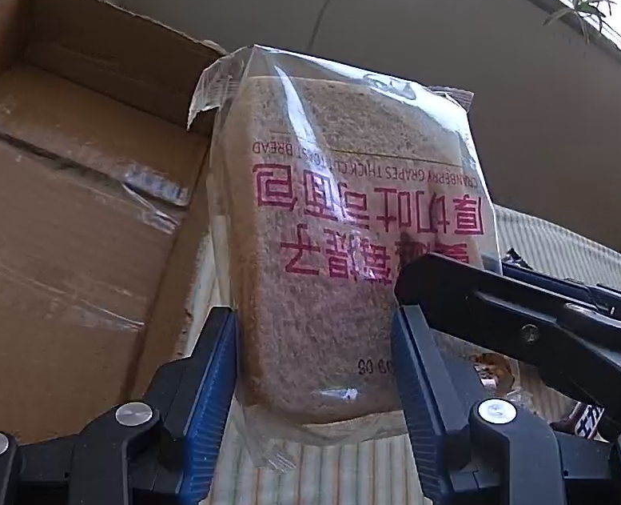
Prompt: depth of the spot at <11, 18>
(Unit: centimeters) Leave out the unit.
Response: 24.1

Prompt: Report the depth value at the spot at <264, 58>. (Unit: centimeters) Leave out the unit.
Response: 14.2

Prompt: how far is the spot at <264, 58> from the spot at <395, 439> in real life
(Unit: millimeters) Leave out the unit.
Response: 189

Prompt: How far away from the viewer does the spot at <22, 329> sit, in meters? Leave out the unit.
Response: 0.180

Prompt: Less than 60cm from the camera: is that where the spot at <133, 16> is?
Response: Yes

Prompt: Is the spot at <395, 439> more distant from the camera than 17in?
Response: No

